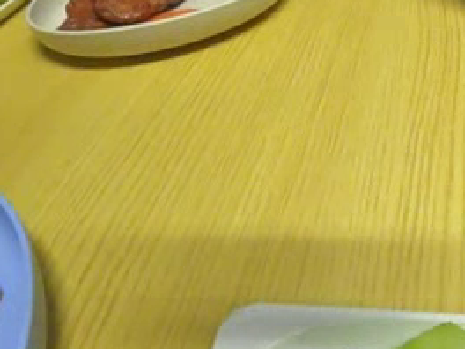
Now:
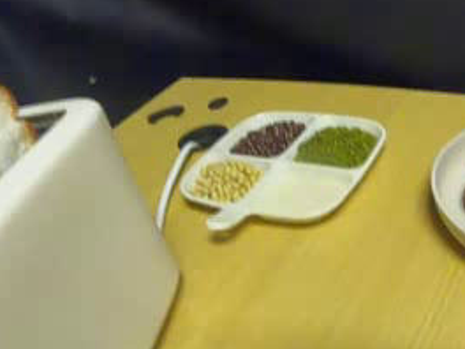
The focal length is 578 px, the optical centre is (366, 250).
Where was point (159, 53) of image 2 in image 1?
out of view
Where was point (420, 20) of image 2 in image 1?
out of view
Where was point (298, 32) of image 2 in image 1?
out of view
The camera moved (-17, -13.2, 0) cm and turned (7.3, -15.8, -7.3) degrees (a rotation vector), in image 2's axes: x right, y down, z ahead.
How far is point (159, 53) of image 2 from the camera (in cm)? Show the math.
Match in image 1: out of view, so can't triangulate
Depth by eye: about 72.6 cm
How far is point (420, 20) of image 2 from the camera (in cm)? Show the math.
Match in image 1: out of view, so can't triangulate
Depth by eye: about 58.1 cm
